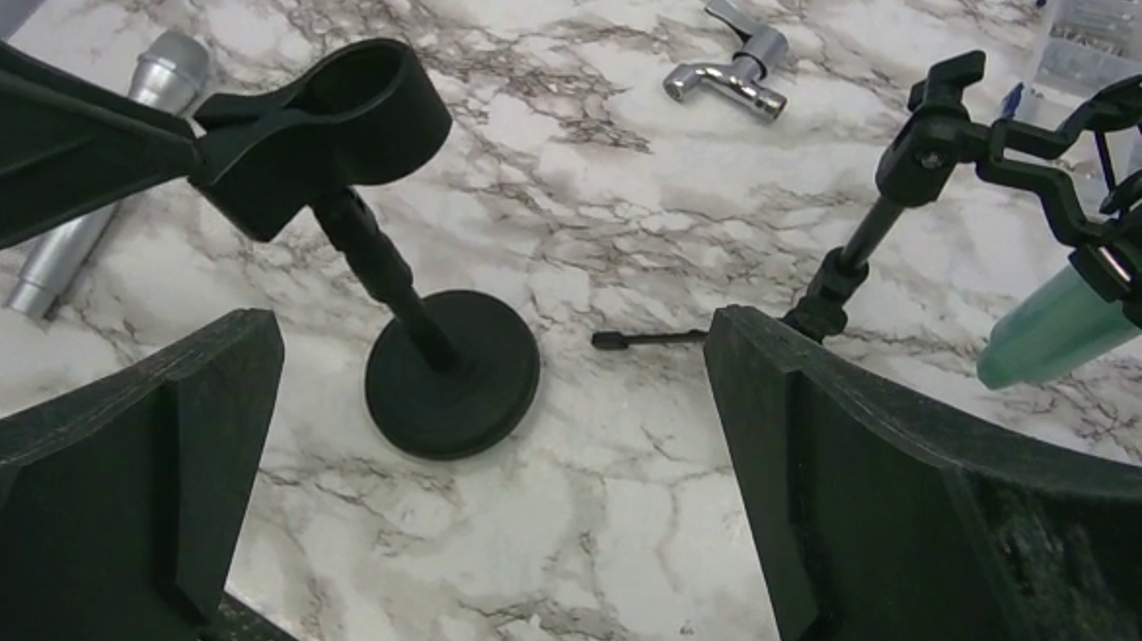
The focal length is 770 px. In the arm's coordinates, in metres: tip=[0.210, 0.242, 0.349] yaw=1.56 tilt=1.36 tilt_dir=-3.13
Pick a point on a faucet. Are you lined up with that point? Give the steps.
Faucet: pixel (737, 80)
Going straight down, the gripper lands at: (576, 527)
Offset right in the picture: about 0.127 m
Offset up in the picture: about 0.290 m
Picture right, in the arm's axes = (cos(yaw), sin(yaw)) = (cos(1.56), sin(1.56)) = (0.011, 1.000)
Picture up, in the arm's axes = (-sin(yaw), cos(yaw)) = (-1.000, 0.011)
Move = offset right * picture right + offset up * picture up = 0.127 * (0.011, 1.000) + 0.290 * (-1.000, 0.011) = (-0.289, 0.130) m
New position = tip + move = (0.210, 0.242) + (-0.289, 0.130) = (-0.079, 0.372) m
Length of the move = sqrt((-0.289)^2 + 0.130^2) = 0.317 m
Lined up (within 0.02 m)? 0.317 >= 0.02, so no
